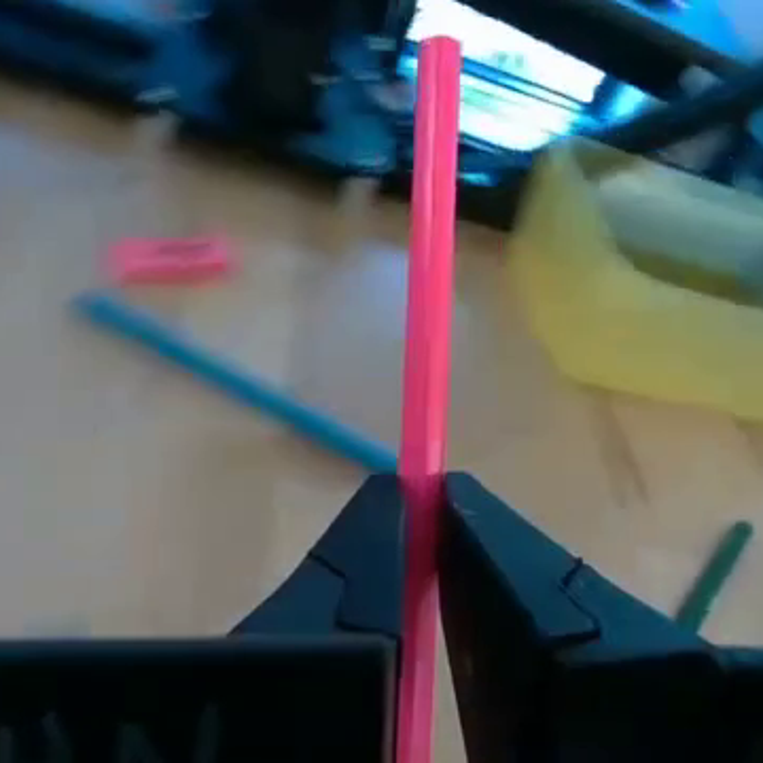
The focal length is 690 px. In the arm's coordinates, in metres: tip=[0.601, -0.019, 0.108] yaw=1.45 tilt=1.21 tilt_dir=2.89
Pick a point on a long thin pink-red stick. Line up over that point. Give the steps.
Long thin pink-red stick: pixel (424, 318)
Where the gripper would land: (281, 748)
Error right in the image: about -0.008 m, after correcting for the viewing angle (in raw pixels, the point is right of the landing spot)
Error up in the image: about 0.023 m
Image right, in the arm's axes = (cos(yaw), sin(yaw)) = (cos(1.45), sin(1.45)) = (0.121, 0.993)
Image up, in the arm's axes = (-sin(yaw), cos(yaw)) = (-0.993, 0.121)
Move = error right * image right + error up * image up = -0.008 * (0.121, 0.993) + 0.023 * (-0.993, 0.121) = (-0.024, -0.005) m
New position = tip + move = (0.601, -0.019) + (-0.024, -0.005) = (0.577, -0.024) m
Distance to move = sqrt((-0.024)^2 + (-0.005)^2) = 0.025 m
Already lined up (within 0.02 m)? 0.025 >= 0.02, so no
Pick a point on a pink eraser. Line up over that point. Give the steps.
Pink eraser: pixel (170, 259)
Where the gripper would land: (281, 748)
Error right in the image: about -0.068 m
Error up in the image: about 0.176 m
Image right, in the arm's axes = (cos(yaw), sin(yaw)) = (cos(1.45), sin(1.45)) = (0.121, 0.993)
Image up, in the arm's axes = (-sin(yaw), cos(yaw)) = (-0.993, 0.121)
Move = error right * image right + error up * image up = -0.068 * (0.121, 0.993) + 0.176 * (-0.993, 0.121) = (-0.183, -0.046) m
New position = tip + move = (0.601, -0.019) + (-0.183, -0.046) = (0.418, -0.065) m
Distance to move = sqrt((-0.183)^2 + (-0.046)^2) = 0.189 m
Already lined up (within 0.02 m)? 0.189 >= 0.02, so no
